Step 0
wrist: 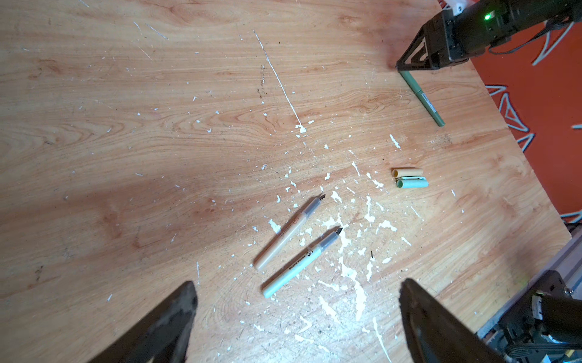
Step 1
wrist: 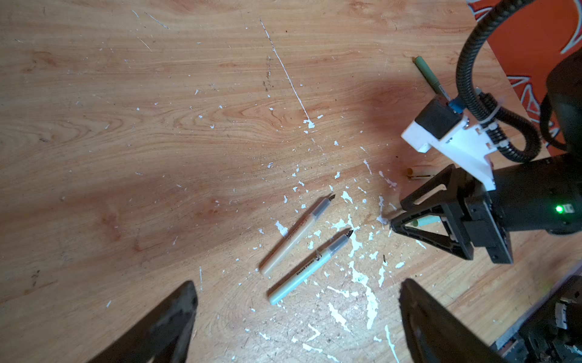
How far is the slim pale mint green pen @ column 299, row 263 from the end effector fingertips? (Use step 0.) approx. 0.155 metres
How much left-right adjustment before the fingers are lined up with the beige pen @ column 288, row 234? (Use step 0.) left: 0.007 metres
